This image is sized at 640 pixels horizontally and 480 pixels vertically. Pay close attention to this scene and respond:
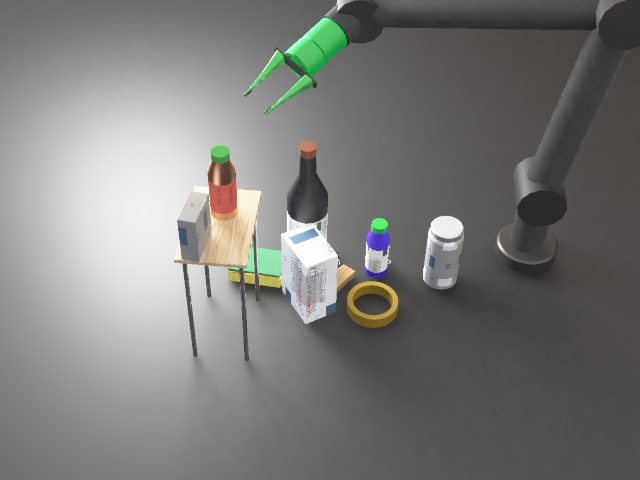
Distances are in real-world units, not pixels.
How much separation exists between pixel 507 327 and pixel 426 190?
402mm

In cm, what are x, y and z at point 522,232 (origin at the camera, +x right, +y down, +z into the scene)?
(39.1, -1.4, 184.3)

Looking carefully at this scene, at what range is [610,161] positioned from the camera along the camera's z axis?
213.5 cm

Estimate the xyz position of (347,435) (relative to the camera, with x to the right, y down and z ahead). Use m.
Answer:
(0.046, 0.329, 1.606)

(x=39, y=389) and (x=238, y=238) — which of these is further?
(x=39, y=389)

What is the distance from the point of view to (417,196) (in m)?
2.040

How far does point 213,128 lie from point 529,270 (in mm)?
797

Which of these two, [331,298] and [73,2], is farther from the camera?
[73,2]

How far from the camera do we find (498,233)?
191.7 centimetres

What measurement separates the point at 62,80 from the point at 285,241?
2.978 feet

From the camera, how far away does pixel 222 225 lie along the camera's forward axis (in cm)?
158.4

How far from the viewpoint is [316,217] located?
5.745ft

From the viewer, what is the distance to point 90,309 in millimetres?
1796

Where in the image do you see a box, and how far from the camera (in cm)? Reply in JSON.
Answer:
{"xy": [194, 226], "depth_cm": 146.6}

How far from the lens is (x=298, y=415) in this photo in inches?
64.31

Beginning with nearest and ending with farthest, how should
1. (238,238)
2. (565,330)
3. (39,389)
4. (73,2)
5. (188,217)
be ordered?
(188,217), (238,238), (39,389), (565,330), (73,2)

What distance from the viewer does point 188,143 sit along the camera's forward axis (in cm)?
215.4

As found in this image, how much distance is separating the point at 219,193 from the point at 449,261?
48.4 centimetres
